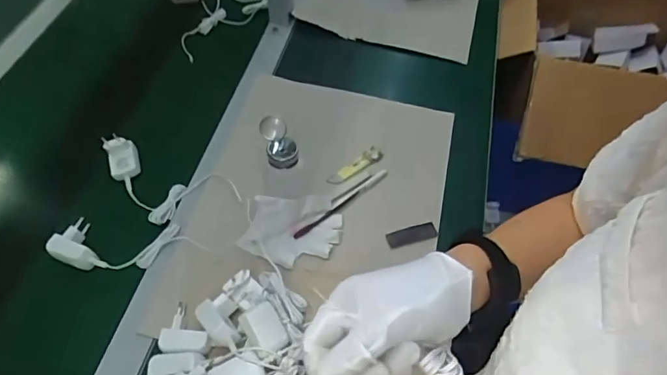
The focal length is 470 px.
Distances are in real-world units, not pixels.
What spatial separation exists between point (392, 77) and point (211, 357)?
2.134 ft

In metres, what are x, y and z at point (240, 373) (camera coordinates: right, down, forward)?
(-0.102, 0.205, 0.517)

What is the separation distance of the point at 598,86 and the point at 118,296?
100.3cm

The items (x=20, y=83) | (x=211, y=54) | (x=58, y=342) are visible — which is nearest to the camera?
(x=58, y=342)

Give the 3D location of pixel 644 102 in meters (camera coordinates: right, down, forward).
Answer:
(0.693, -0.190, 1.047)

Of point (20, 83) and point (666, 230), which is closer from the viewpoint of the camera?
point (666, 230)

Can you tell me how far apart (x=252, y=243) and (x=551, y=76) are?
0.715m

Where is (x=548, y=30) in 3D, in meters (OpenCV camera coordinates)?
(0.572, -0.418, 1.262)

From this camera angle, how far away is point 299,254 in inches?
25.95

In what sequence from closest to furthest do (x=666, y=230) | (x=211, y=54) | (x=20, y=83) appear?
(x=666, y=230) < (x=211, y=54) < (x=20, y=83)

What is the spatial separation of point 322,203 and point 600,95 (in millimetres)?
717

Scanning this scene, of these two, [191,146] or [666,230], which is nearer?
[666,230]

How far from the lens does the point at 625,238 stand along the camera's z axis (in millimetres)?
268

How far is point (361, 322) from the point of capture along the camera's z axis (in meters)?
0.295

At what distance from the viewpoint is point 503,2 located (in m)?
1.095

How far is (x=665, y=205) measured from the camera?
264mm

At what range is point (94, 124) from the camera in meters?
1.243

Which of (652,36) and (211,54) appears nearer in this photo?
(211,54)

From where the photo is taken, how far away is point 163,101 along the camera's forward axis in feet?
3.907

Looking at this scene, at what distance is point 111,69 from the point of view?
1.143 m

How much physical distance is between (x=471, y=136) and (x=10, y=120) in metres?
1.145

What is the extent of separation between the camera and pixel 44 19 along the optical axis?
96.9cm

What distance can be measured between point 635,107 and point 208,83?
0.967m
